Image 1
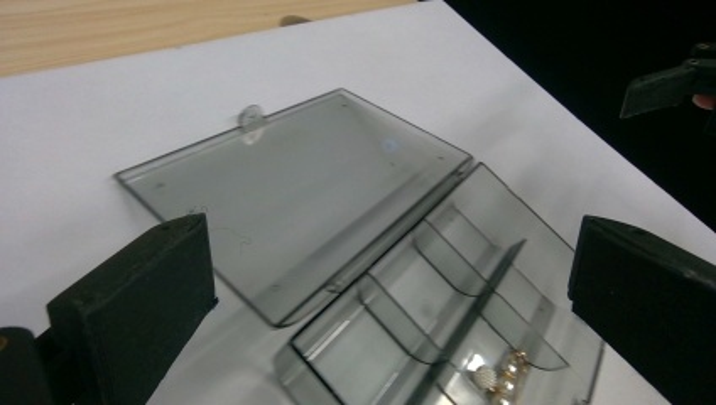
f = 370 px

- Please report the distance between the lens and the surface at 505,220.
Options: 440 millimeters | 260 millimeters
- 260 millimeters
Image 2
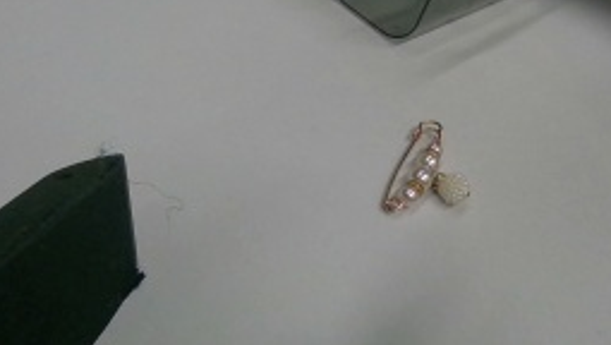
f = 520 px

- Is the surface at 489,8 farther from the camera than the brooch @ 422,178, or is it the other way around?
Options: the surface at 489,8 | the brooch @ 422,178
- the surface at 489,8
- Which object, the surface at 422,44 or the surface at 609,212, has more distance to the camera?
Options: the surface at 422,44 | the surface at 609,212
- the surface at 422,44
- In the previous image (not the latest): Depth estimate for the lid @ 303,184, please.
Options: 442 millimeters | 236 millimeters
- 236 millimeters
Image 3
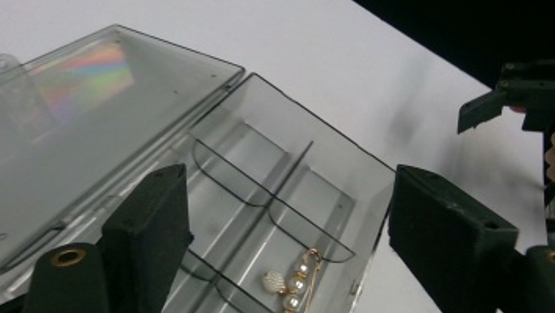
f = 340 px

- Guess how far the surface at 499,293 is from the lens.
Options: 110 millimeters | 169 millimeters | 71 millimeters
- 71 millimeters
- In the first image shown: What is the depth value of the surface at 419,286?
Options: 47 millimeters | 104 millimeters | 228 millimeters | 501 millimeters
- 228 millimeters
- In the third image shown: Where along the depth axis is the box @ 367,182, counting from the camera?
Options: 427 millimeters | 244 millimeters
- 244 millimeters
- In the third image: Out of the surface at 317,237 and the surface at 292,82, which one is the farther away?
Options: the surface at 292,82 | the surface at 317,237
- the surface at 292,82
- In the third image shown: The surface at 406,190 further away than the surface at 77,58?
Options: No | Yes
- No
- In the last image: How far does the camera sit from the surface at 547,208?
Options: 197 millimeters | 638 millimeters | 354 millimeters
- 354 millimeters
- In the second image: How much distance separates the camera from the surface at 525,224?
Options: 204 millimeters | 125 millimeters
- 204 millimeters
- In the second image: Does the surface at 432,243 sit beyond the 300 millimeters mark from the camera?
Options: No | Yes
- No
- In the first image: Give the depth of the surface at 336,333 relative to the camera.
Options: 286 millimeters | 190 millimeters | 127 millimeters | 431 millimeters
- 190 millimeters
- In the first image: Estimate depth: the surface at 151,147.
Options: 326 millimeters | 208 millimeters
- 208 millimeters
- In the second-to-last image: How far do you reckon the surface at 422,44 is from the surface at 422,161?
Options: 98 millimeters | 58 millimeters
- 98 millimeters
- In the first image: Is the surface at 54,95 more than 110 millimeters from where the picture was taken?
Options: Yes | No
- Yes
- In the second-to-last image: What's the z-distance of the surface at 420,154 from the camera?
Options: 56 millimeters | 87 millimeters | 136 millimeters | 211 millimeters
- 211 millimeters
